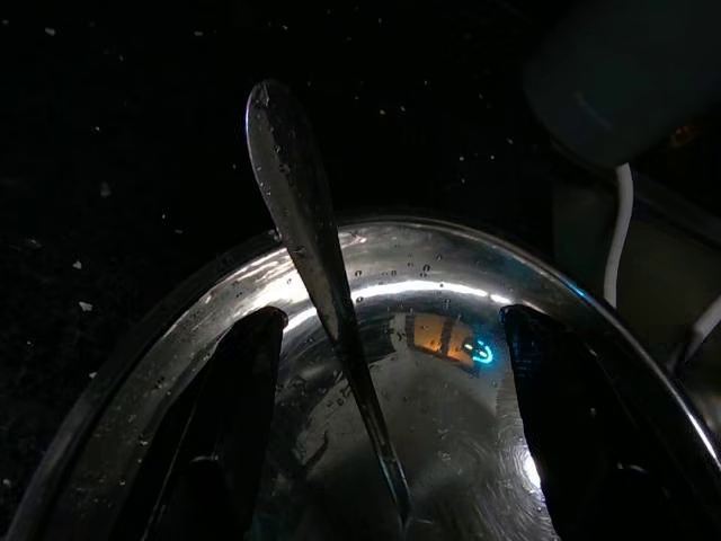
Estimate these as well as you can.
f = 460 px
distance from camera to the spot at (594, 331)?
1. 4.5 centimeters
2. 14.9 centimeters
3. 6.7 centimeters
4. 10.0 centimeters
2
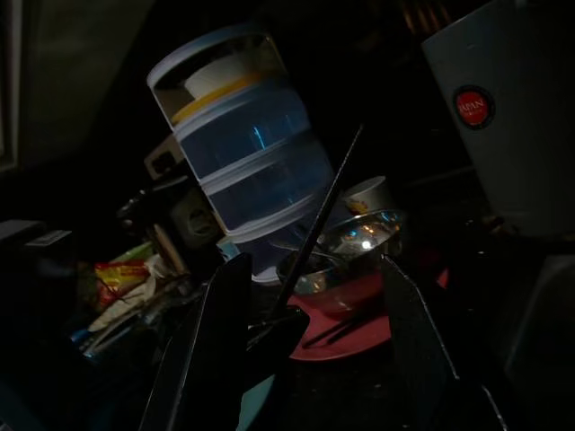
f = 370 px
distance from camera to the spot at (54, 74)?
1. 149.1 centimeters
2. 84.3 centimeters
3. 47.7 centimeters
2
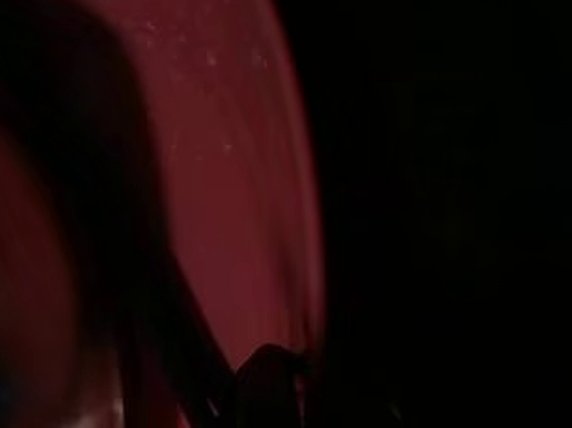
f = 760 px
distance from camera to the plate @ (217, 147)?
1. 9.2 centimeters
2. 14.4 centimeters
2
